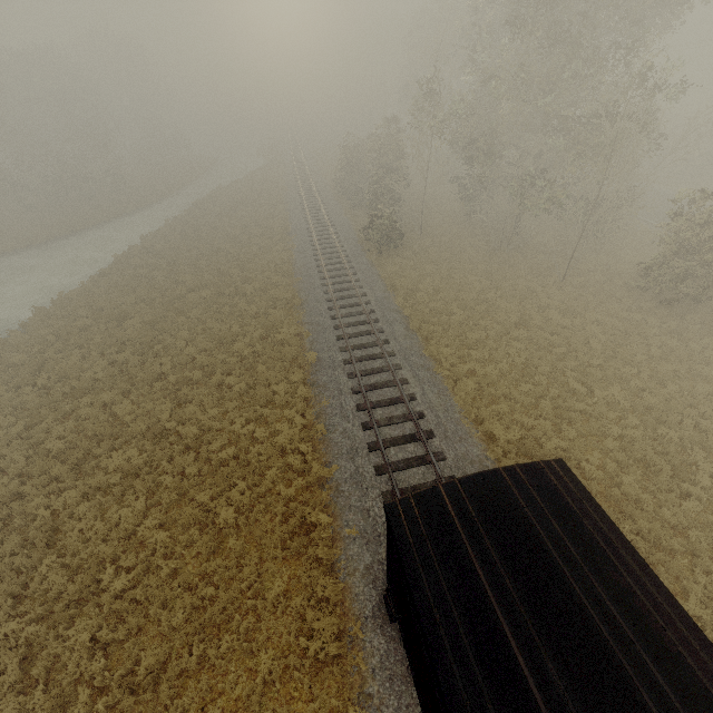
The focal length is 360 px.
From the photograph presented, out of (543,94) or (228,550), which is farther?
(543,94)

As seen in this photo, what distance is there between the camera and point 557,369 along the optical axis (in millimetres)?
16469

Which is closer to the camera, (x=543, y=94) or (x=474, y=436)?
(x=474, y=436)

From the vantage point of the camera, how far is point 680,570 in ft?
32.2

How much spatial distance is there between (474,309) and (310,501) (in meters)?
14.3

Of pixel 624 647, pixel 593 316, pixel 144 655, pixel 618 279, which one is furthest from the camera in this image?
pixel 618 279

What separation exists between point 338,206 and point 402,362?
83.9ft

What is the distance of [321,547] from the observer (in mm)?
10547

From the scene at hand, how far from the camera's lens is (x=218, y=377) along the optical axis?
16.8 m

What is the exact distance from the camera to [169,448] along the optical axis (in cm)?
1412

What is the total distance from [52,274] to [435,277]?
99.8 ft

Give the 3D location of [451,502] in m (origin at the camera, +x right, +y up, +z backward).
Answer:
(1.58, -2.43, -5.92)

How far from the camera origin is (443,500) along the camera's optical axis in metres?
5.97

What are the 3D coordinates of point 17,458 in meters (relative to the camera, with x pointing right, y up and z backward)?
(-13.20, -3.97, -13.87)

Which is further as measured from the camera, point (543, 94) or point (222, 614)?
point (543, 94)

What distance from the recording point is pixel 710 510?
439 inches

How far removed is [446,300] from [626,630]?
18.5 m

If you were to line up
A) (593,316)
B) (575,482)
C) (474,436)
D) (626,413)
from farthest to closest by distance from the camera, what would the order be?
(593,316) > (626,413) > (474,436) > (575,482)

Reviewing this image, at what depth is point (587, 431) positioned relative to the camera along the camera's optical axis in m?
13.7

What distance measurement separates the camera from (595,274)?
2223 cm

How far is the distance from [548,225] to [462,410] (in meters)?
23.1
